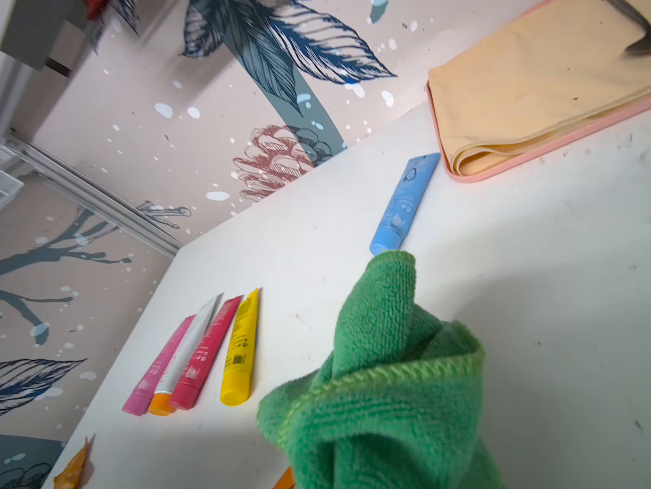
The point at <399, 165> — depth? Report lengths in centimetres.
30.9
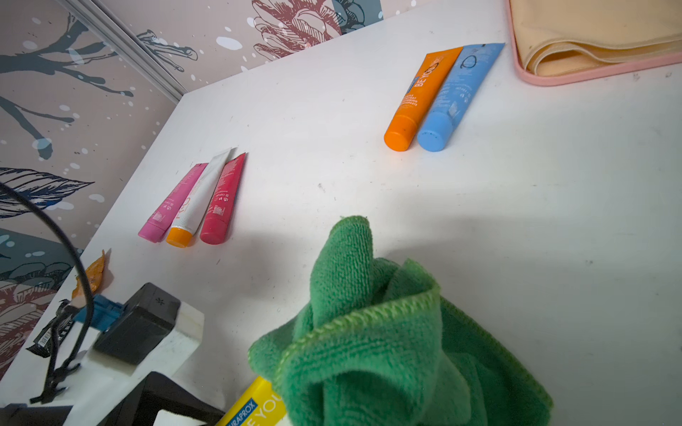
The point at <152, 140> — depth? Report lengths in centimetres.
64.7
